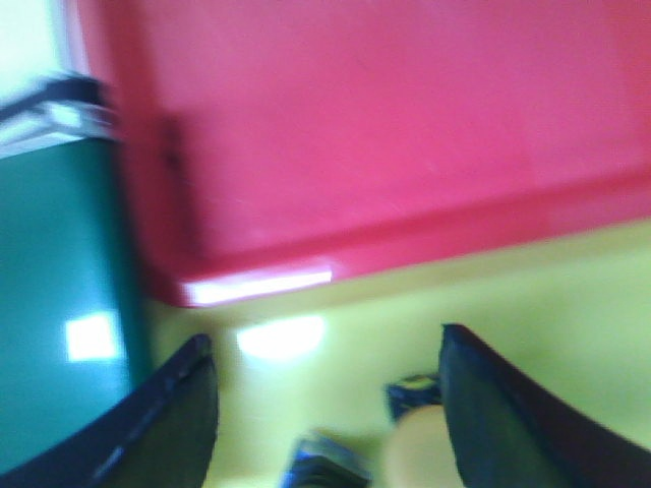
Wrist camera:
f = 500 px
The sideways and vertical offset from the gripper's axis to the red tray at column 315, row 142 is 0.8 cm to the left and 2.3 cm up.
The red tray lies at roughly 26.0 cm from the camera.
